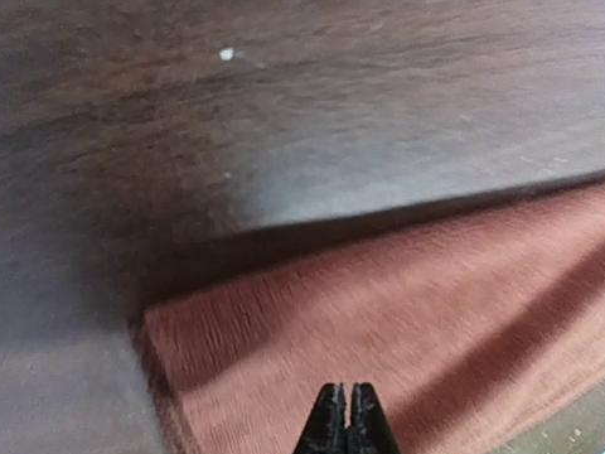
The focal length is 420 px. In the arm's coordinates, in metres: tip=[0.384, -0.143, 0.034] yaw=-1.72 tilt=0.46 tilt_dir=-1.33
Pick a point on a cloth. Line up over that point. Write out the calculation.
Cloth: at (480, 320)
Going straight down, the gripper lands at: (310, 347)
Offset right in the picture ≈ 0.065 m
Offset up in the picture ≈ -0.011 m (measured in the arm's xy plane; from this camera angle, the point appears above the landing spot)
Picture right, in the arm's axes = (cos(yaw), sin(yaw)) = (cos(-1.72), sin(-1.72)) = (-0.149, -0.989)
Picture up, in the arm's axes = (-sin(yaw), cos(yaw)) = (0.989, -0.149)
Move = offset right × picture right + offset up × picture up = 0.065 × (-0.149, -0.989) + (-0.011) × (0.989, -0.149) = (-0.021, -0.063) m
Goal = tip + move = (0.384, -0.143) + (-0.021, -0.063) = (0.363, -0.206) m
Distance to move = √((-0.021)² + (-0.063)²) = 0.066 m
Already lined up (within 0.02 m)? 0.066 ≥ 0.02, so no
